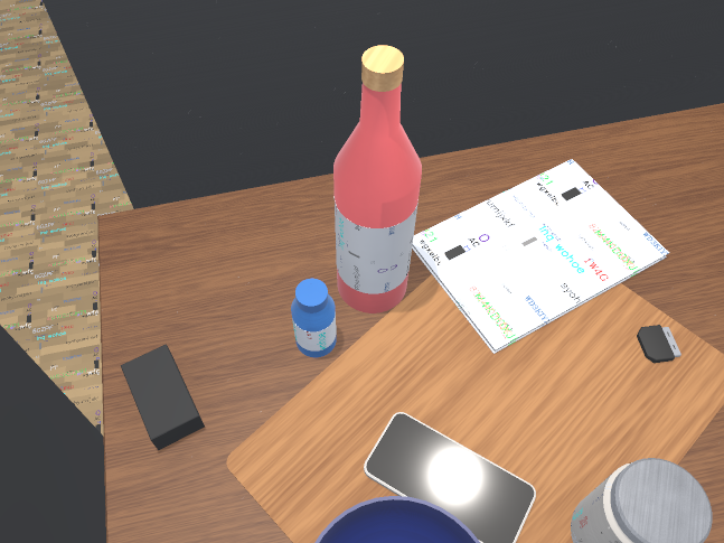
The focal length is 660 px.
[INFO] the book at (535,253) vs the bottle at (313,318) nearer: the bottle
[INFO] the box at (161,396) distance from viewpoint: 24.4 inches
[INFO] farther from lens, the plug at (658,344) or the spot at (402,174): the plug at (658,344)
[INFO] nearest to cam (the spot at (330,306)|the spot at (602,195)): the spot at (330,306)
